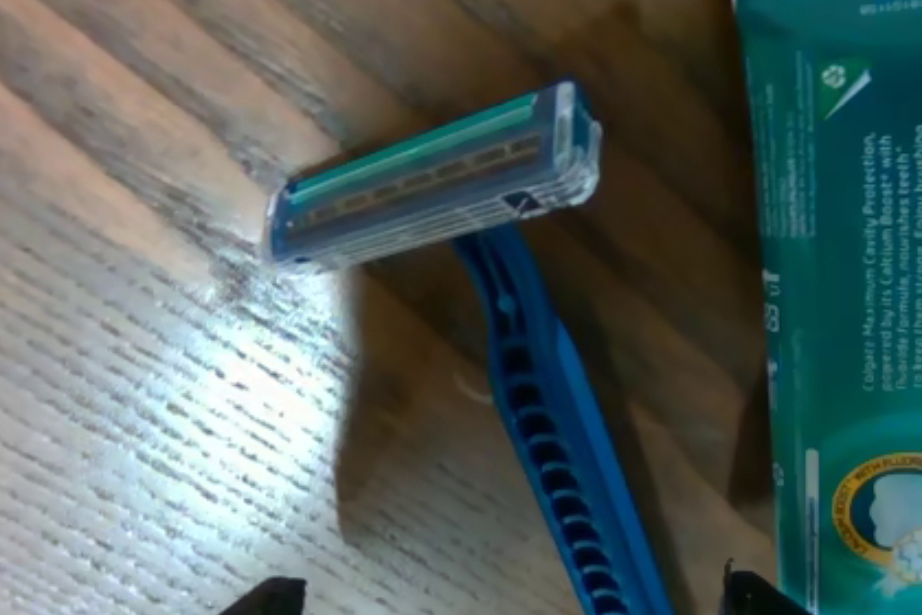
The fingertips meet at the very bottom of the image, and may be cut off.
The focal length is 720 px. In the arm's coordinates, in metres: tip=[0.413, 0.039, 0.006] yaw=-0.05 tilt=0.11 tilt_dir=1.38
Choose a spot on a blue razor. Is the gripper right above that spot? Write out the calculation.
Blue razor: pixel (543, 411)
Spot straight below the gripper: (488, 543)
Gap right in the picture ≈ 0.007 m
Gap up in the picture ≈ 0.026 m
Picture right, in the arm's axes = (cos(yaw), sin(yaw)) = (cos(-0.05), sin(-0.05)) = (0.999, -0.050)
Picture up, in the arm's axes = (-sin(yaw), cos(yaw)) = (0.050, 0.999)
Move = gap right · picture right + gap up · picture up = 0.007 · (0.999, -0.050) + 0.026 · (0.050, 0.999) = (0.008, 0.026) m
Goal = tip + move = (0.413, 0.039) + (0.008, 0.026) = (0.421, 0.065) m
Length of the move = √(0.008² + 0.026²) = 0.027 m
Lined up (within 0.02 m)? 0.027 ≥ 0.02, so no
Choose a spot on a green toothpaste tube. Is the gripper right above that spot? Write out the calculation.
Green toothpaste tube: pixel (876, 293)
Spot straight below the gripper: (488, 543)
Gap right in the picture ≈ 0.044 m
Gap up in the picture ≈ 0.044 m
Picture right, in the arm's axes = (cos(yaw), sin(yaw)) = (cos(-0.05), sin(-0.05)) = (0.999, -0.050)
Picture up, in the arm's axes = (-sin(yaw), cos(yaw)) = (0.050, 0.999)
Move = gap right · picture right + gap up · picture up = 0.044 · (0.999, -0.050) + 0.044 · (0.050, 0.999) = (0.046, 0.042) m
Goal = tip + move = (0.413, 0.039) + (0.046, 0.042) = (0.459, 0.081) m
Length of the move = √(0.046² + 0.042²) = 0.062 m
Lined up (within 0.02 m)? 0.062 ≥ 0.02, so no
